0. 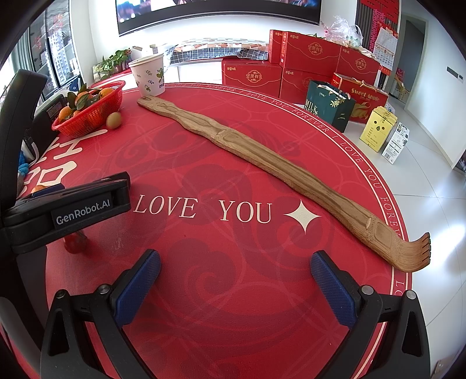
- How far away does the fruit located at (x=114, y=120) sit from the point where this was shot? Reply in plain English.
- The distance from the camera to the fruit located at (x=114, y=120) is 205 mm.
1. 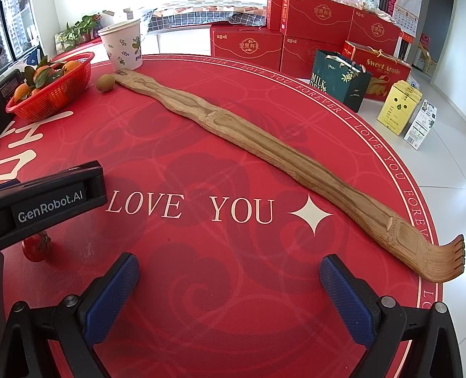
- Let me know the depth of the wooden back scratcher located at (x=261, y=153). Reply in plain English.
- Seen from the camera, the wooden back scratcher located at (x=261, y=153) lies at a depth of 157 mm.
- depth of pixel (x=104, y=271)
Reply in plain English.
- The depth of pixel (x=104, y=271) is 106 mm.
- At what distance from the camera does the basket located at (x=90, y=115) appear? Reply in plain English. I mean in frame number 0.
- The distance from the camera to the basket located at (x=90, y=115) is 194 mm.
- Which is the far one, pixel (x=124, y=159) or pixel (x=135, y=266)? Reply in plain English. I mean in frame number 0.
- Ranking pixel (x=124, y=159) and pixel (x=135, y=266) by depth, the farther comes out as pixel (x=124, y=159).
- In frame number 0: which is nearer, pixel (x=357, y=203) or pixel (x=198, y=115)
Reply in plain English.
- Of pixel (x=357, y=203) and pixel (x=198, y=115), nearest the camera position is pixel (x=357, y=203).
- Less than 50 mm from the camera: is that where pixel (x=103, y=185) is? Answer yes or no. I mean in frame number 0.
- No
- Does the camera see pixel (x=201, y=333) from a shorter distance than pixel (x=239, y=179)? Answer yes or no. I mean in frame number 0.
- Yes
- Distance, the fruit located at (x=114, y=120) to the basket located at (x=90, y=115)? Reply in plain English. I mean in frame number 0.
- The fruit located at (x=114, y=120) and the basket located at (x=90, y=115) sit about 52 mm from each other.
